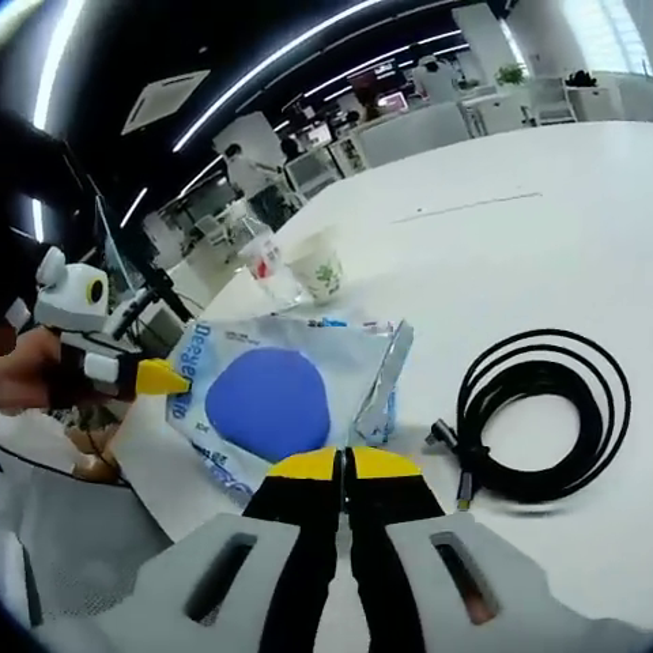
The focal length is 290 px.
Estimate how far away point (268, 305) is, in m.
0.49
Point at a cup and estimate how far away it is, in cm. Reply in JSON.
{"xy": [314, 264], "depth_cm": 34.9}
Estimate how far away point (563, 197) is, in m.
0.30
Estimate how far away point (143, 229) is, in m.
4.32
